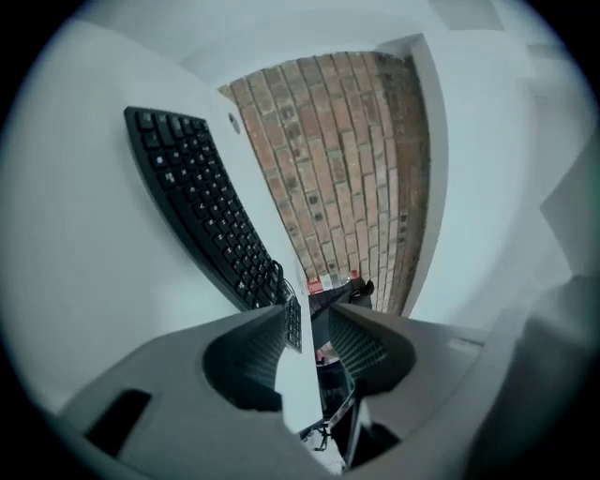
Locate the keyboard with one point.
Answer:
(202, 206)

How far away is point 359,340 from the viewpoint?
0.188 ft

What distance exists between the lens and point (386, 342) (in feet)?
0.138

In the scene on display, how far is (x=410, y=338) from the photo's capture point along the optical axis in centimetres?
3.5

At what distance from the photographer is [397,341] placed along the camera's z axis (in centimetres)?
3.8

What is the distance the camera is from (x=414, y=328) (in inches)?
1.59

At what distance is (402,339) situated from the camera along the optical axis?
1.46 inches

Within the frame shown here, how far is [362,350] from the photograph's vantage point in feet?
0.180

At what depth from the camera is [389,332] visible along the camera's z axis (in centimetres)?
4.4
